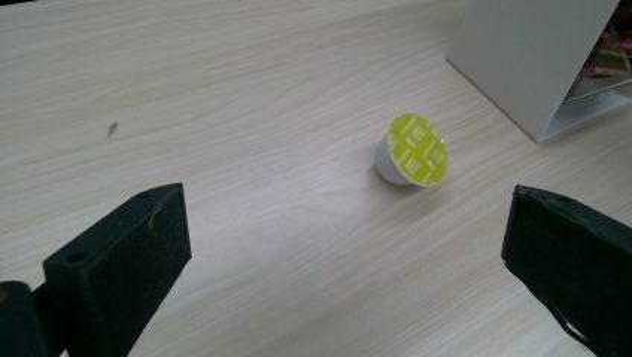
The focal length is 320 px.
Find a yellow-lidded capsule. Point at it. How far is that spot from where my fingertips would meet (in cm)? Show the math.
Where the fingertips would meet: at (343, 200), depth ≈ 11.4 cm
Yellow-lidded capsule: at (413, 149), depth ≈ 22.3 cm
Ahead = object depth - fingertip depth = 22.3 - 11.4 = 10.9 cm
Right of the fingertips ≈ 5.7 cm
Down from the fingertips ≈ -2.8 cm
Distance = √(ahead² + right² + down²) = √(10.9² + 5.7² + (-2.8)²) = 12.6 cm
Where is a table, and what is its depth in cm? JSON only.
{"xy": [225, 112], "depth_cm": 27.3}
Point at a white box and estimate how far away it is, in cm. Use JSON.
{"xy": [531, 51], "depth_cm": 25.8}
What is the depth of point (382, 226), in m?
0.225
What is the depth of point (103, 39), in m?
0.316
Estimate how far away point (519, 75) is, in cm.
27.3
